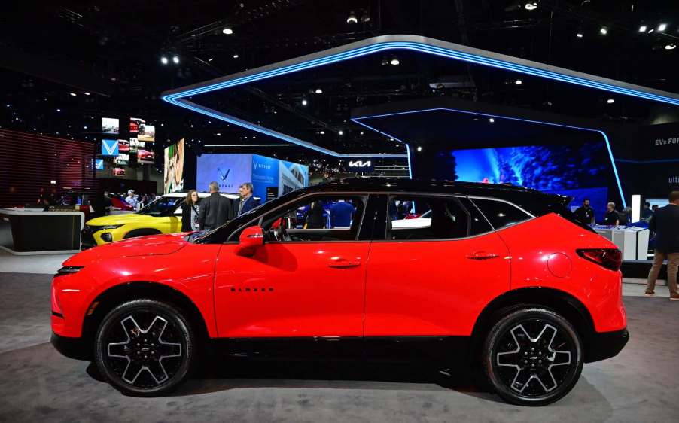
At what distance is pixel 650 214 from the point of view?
1400 centimetres

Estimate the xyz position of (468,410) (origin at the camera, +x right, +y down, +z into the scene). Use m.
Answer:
(0.91, 1.40, 3.09)

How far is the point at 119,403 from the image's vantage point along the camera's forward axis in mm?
3113

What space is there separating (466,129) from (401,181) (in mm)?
14861

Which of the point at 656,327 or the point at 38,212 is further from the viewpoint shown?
the point at 38,212

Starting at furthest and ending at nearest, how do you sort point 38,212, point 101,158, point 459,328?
1. point 101,158
2. point 38,212
3. point 459,328

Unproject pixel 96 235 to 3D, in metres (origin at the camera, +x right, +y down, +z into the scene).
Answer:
(-5.04, 0.49, 9.09)

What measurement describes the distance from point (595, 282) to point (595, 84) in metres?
9.21

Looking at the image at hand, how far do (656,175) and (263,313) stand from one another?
56.1 feet

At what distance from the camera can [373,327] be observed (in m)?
3.10

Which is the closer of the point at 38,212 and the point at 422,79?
the point at 38,212

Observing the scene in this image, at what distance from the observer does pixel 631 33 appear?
11.2 metres

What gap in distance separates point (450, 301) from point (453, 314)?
10 centimetres

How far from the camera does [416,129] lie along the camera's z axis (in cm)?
1741

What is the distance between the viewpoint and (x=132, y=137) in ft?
73.0

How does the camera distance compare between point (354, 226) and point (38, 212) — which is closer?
point (354, 226)

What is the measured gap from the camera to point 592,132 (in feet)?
52.3

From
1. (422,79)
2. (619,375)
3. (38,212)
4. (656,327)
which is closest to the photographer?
(619,375)

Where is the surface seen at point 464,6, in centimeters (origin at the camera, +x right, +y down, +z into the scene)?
(309, -505, 1079)

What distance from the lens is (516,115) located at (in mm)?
14695

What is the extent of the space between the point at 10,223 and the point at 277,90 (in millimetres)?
11814

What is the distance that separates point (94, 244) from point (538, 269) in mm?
8770

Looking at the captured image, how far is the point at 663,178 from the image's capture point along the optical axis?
50.0 feet
